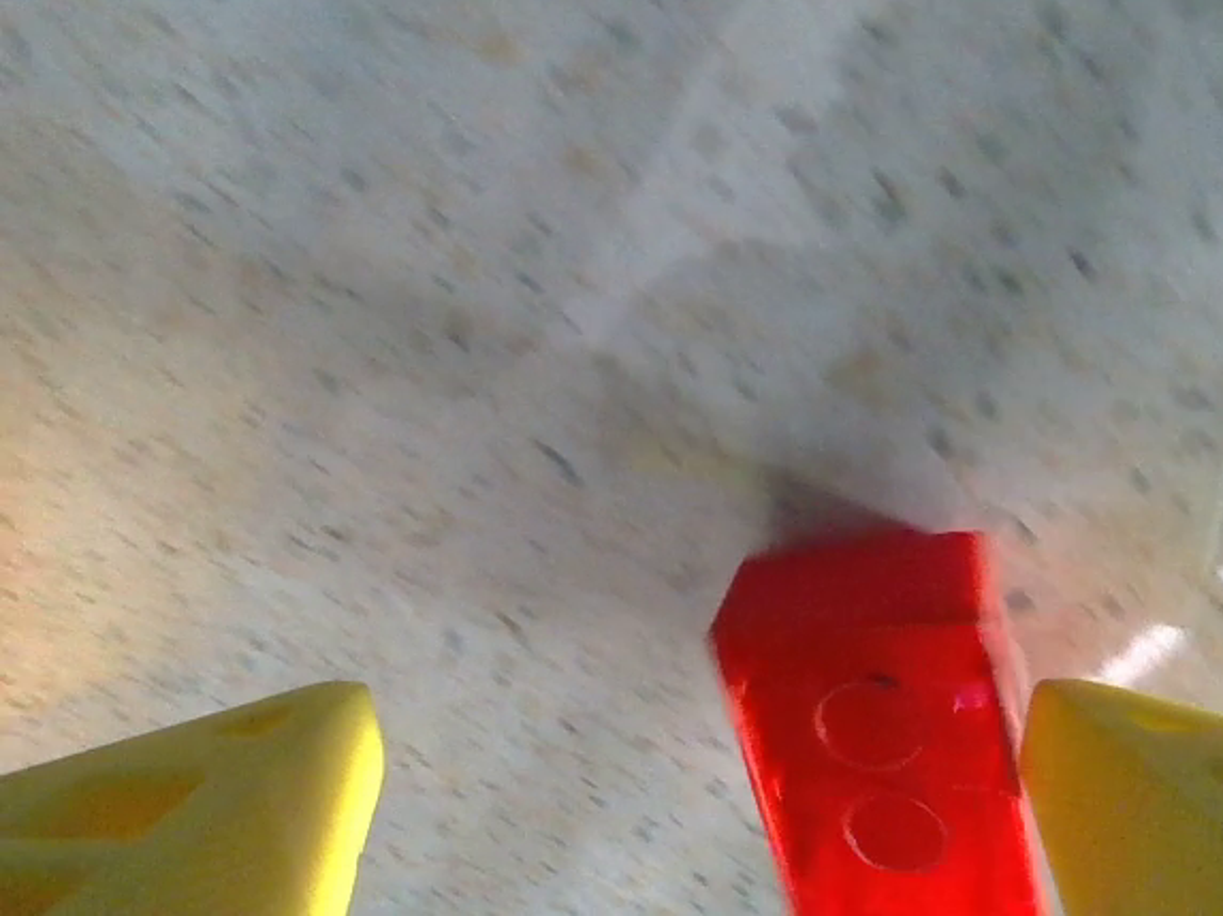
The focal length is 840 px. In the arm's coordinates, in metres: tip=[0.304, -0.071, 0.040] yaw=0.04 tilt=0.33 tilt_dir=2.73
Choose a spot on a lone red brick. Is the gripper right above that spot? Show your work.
Lone red brick: at (886, 724)
Spot straight below the gripper: (715, 685)
Gap right in the picture ≈ 0.020 m
Gap up in the picture ≈ -0.002 m
Picture right, in the arm's axes = (cos(yaw), sin(yaw)) = (cos(0.04), sin(0.04)) = (0.999, 0.040)
Picture up, in the arm's axes = (-sin(yaw), cos(yaw)) = (-0.040, 0.999)
Move = gap right * picture right + gap up * picture up = 0.020 * (0.999, 0.040) + (-0.002) * (-0.040, 0.999) = (0.020, -0.001) m
Goal = tip + move = (0.304, -0.071) + (0.020, -0.001) = (0.324, -0.072) m
Distance to move = sqrt(0.020^2 + (-0.001)^2) = 0.02002 m
Lined up (within 0.02 m)? 0.02002 >= 0.02, so no
